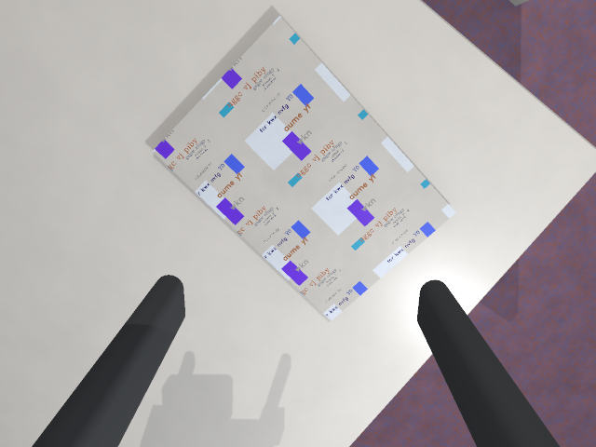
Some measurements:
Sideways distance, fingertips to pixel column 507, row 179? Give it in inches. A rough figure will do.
Estimate: 8 inches right.
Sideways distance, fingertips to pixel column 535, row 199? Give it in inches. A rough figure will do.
Estimate: 9 inches right.
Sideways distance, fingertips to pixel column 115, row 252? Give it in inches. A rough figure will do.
Estimate: 7 inches left.
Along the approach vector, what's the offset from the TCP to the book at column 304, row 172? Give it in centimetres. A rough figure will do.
About 27 centimetres, forward only.
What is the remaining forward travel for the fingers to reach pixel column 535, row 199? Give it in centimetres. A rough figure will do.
28 centimetres more.
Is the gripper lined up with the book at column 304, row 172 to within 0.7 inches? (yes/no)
Yes
